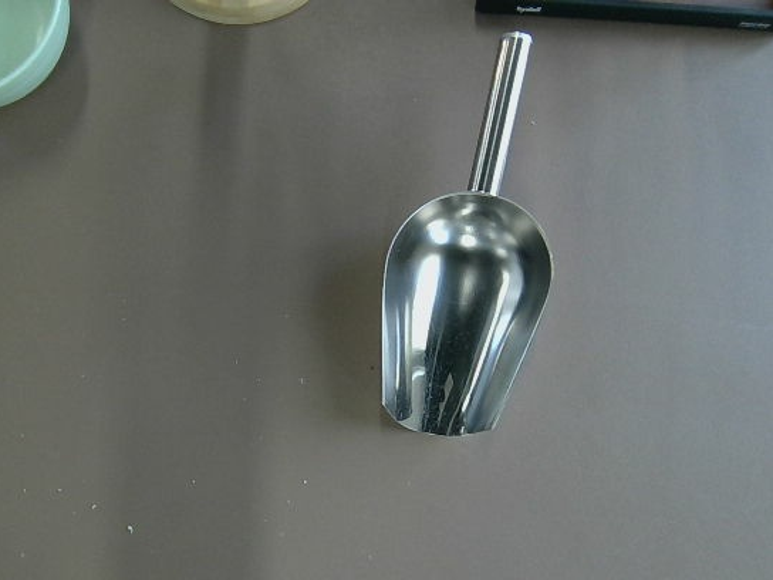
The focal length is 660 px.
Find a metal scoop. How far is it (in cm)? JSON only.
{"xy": [469, 269], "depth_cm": 39.4}
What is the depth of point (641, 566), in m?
0.40
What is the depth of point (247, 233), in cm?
42.5
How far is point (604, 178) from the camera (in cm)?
42.2
